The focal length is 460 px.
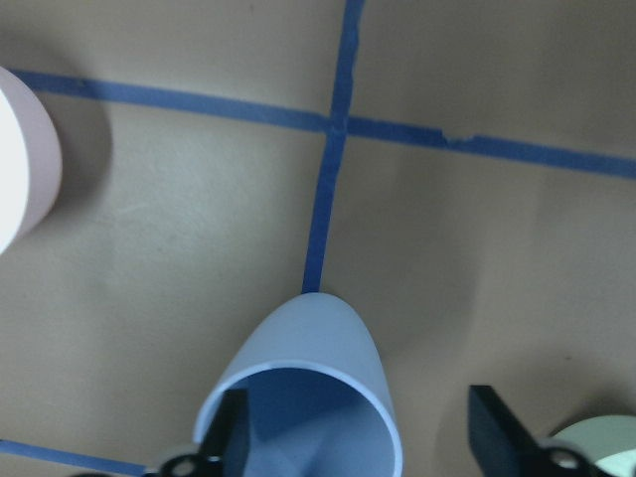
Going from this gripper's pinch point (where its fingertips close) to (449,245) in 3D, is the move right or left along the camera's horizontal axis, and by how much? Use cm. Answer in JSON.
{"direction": "right", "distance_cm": 6.6}

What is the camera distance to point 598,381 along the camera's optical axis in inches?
11.69

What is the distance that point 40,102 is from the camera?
0.262m

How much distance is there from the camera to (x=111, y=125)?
0.897 ft

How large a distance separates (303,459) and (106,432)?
180 millimetres

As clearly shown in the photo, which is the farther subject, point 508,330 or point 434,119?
point 508,330

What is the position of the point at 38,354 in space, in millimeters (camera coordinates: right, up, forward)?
(-196, -80, 315)

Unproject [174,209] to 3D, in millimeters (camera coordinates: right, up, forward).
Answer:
(-91, 18, 284)

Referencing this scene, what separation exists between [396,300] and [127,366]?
0.614 ft

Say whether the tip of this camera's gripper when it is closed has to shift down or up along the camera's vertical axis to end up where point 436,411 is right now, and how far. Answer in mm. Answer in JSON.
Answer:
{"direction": "down", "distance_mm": 59}

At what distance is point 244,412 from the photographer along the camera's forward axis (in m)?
0.138

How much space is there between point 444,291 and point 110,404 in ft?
0.796

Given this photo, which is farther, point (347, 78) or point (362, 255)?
point (362, 255)

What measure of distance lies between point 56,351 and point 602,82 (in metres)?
0.380

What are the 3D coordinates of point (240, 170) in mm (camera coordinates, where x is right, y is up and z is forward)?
(-49, 40, 276)

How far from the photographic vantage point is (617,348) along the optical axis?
11.45 inches

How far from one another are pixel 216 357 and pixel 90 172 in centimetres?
14.2

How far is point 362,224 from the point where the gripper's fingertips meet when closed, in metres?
0.137

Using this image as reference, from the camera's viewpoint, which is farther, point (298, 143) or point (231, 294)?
point (231, 294)

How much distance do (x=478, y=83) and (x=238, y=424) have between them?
0.720 ft

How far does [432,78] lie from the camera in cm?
25.8

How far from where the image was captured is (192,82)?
0.873 feet

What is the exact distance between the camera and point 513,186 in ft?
0.883

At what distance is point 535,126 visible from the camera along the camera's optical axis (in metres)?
0.261

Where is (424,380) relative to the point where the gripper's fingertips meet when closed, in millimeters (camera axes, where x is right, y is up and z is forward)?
(56, -36, 143)
